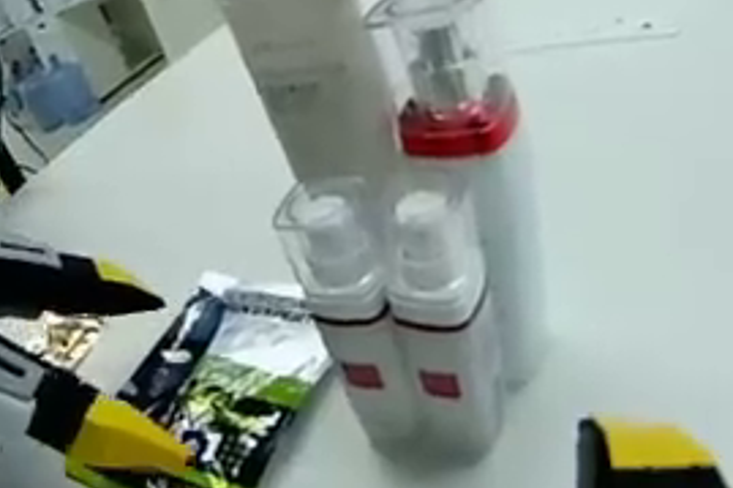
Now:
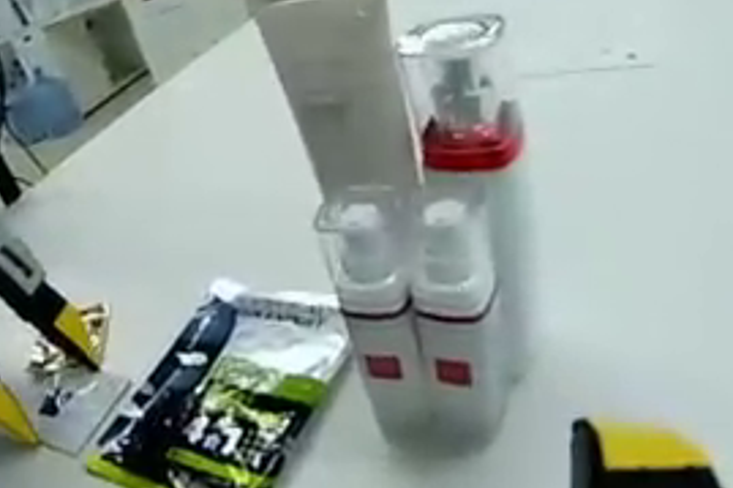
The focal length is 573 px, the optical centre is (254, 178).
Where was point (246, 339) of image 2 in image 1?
[232, 336]
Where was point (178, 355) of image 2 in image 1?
[162, 353]
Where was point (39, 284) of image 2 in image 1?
moved
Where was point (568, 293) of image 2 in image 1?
[578, 286]
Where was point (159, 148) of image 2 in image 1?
[159, 133]
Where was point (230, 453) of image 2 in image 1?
[209, 461]
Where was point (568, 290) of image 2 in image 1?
[578, 282]
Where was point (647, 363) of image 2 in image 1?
[662, 367]
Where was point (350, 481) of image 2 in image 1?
out of view
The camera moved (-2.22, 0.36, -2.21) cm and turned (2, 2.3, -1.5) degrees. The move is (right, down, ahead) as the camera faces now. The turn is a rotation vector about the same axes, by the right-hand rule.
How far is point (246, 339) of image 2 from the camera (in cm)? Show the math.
Match in image 1: (232, 336)
Lens distortion: small
Corrected for the turn = (232, 336) rotated by (-2, -2.3, 1.5) degrees = (204, 357)
Disparity in x = 204 - 246 = -42 px
Pixels from centre = 204 - 254 = -50 px
Depth = (focal length * move right - pixels from centre * move ahead) / disparity = (573 * (-2.22) - (-50) * (-2.21)) / (-42) = (-1272.06 - 110.5) / (-42) = -1382.56 / (-42) = 32.9 cm
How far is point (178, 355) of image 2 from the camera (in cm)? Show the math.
Match in image 1: (162, 353)
Lens distortion: too large to triangulate
Depth: about 33.7 cm
